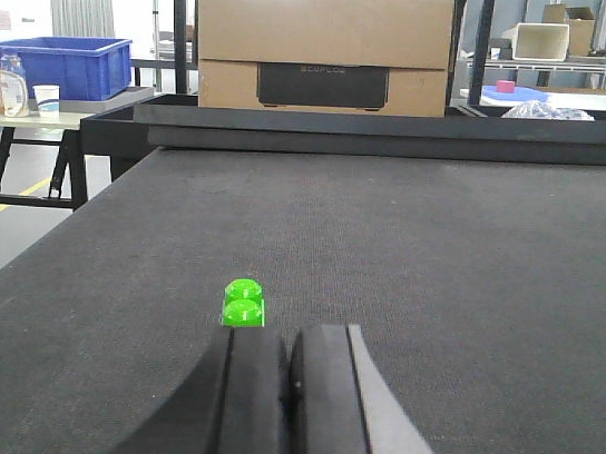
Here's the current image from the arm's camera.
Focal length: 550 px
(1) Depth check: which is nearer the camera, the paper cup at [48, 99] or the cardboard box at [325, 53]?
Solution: The nearer one is the cardboard box.
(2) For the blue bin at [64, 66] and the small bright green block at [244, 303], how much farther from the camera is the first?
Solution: 1029 millimetres more distance.
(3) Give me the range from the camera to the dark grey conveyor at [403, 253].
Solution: The dark grey conveyor at [403, 253] sits about 610 millimetres away.
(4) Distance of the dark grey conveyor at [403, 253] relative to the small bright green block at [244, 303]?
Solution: Close to 253 millimetres.
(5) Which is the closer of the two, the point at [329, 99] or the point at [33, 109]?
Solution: Going with the point at [329, 99].
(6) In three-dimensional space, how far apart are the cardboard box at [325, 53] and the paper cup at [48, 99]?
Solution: My estimate is 787 millimetres.
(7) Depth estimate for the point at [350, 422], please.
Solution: It's about 84 millimetres away.
